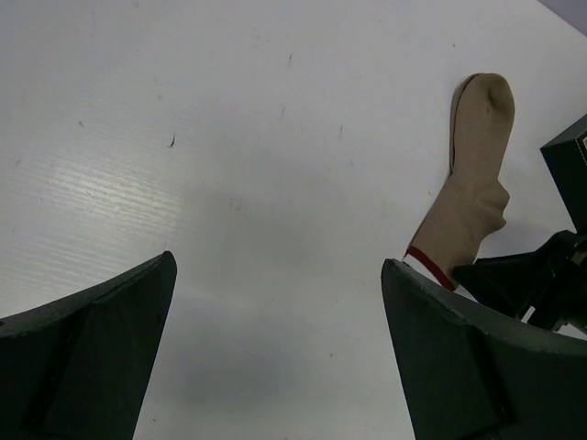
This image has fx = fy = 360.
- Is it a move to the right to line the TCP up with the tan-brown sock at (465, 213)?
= yes
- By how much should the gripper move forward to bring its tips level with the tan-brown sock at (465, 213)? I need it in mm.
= 191
